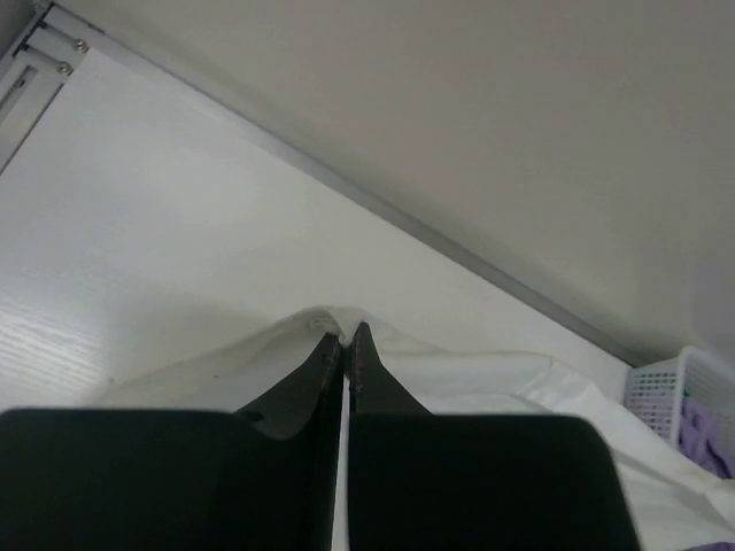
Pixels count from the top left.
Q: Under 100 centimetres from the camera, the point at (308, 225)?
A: yes
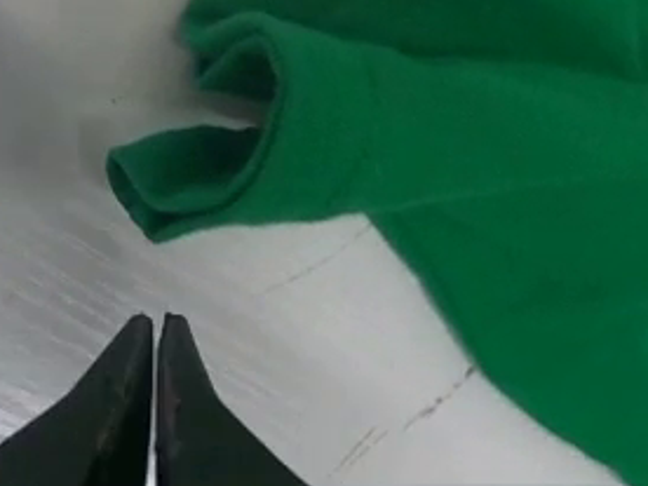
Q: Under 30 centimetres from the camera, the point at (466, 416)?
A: yes
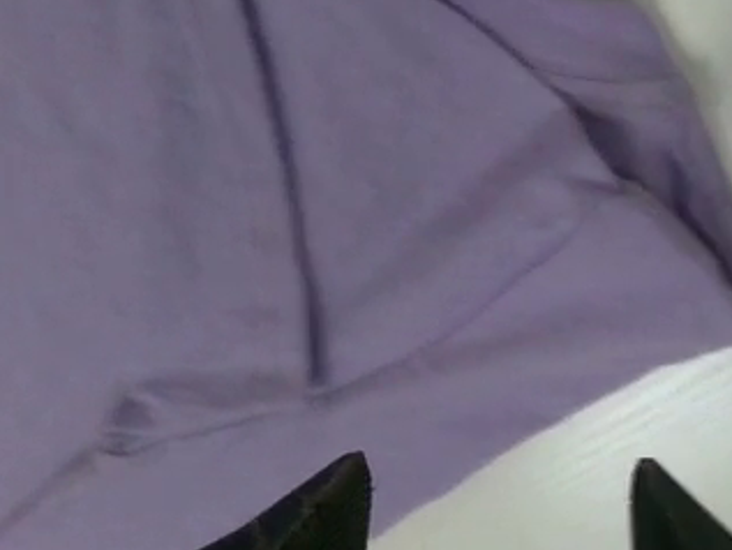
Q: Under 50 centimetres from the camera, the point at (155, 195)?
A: yes
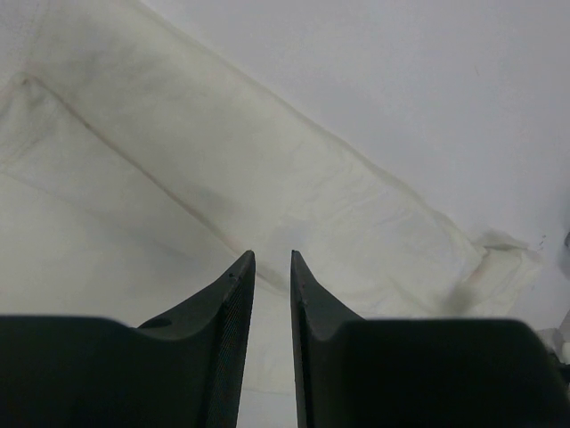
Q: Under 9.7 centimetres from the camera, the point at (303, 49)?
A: no
